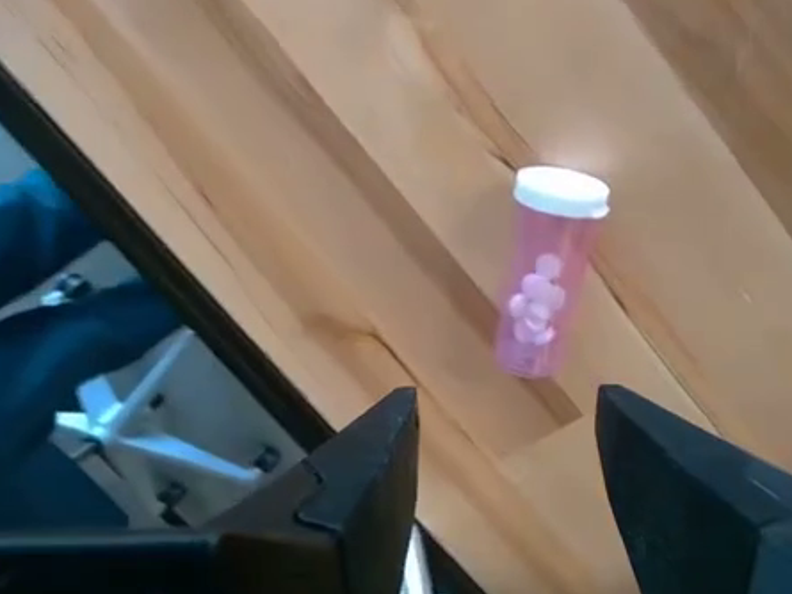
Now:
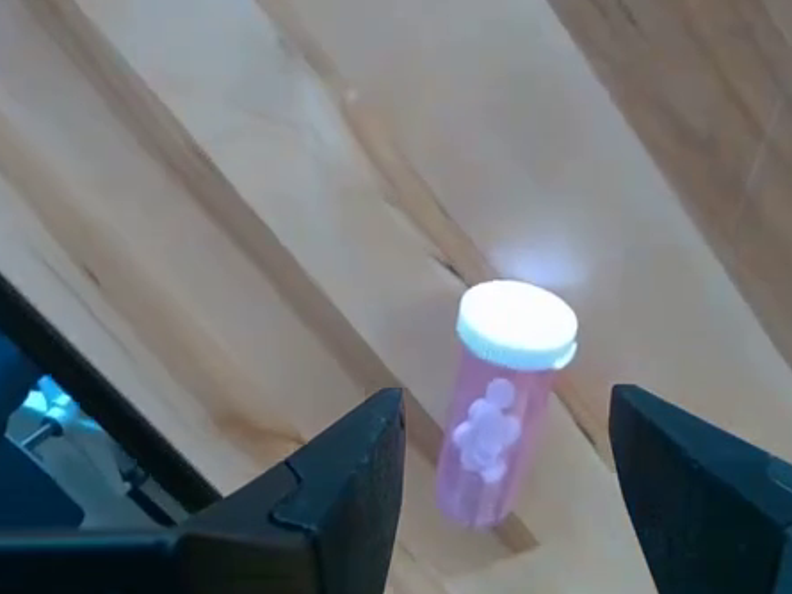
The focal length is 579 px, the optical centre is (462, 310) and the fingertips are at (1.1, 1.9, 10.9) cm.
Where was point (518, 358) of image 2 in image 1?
[564, 209]
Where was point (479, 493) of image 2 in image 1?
[533, 353]
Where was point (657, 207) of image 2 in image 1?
[669, 95]
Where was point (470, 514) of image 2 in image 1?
[527, 368]
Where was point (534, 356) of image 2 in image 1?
[577, 207]
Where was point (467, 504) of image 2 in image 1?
[524, 360]
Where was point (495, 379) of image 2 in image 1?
[542, 255]
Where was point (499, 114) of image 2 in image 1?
[543, 29]
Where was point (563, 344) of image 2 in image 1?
[598, 201]
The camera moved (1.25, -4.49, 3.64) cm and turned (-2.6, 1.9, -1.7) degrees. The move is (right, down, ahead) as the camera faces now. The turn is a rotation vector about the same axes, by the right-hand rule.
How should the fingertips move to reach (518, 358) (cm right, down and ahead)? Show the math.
In image 1: (564, 209)
Lens distortion: small
Without the rotation = (564, 209) rotated by (2.6, -1.9, 1.7) degrees = (548, 185)
Disparity in y = 185 − 358 = -173 px
Pixels from centre = 185 − 310 = -125 px
Depth = (focal length × move down − pixels from centre × move ahead) / disparity = (579 × (-4.49) − (-125) × 3.64) / (-173) = (-2599.71 − (-455)) / (-173) = -2144.71 / (-173) = 12.4 cm
Right of the camera = (x − centre x) × depth / focal length = (518 − 462) × 12.4 / 579 = 1.2 cm
Down from the camera = (y − centre y) × depth / focal length = (358 − 310) × 12.4 / 579 = 1.0 cm
From the fingertips = (right, down, depth) − fingertips = (1.2, 1.0, 12.4) − (1.1, 1.9, 10.9) = (0.1, -0.9, 1.5) cm
Between the fingers? no
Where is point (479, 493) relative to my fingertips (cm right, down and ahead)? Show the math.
In image 1: (533, 353)
Lens distortion: small
Without the rotation = (533, 353) rotated by (2.6, -1.9, 1.7) degrees = (513, 328)
Disparity in y = 328 − 493 = -165 px
Pixels from centre = 328 − 310 = 18 px
Depth = (focal length × move down − pixels from centre × move ahead) / disparity = (579 × (-4.49) − 18 × 3.64) / (-165) = (-2599.71 − 65.52) / (-165) = -2665.23 / (-165) = 16.2 cm
Right of the camera = (x − centre x) × depth / focal length = (479 − 462) × 16.2 / 579 = 0.5 cm
Down from the camera = (y − centre y) × depth / focal length = (493 − 310) × 16.2 / 579 = 5.1 cm
From the fingertips = (right, down, depth) − fingertips = (0.5, 5.1, 16.2) − (1.1, 1.9, 10.9) = (-0.6, 3.2, 5.3) cm
Between the fingers? no
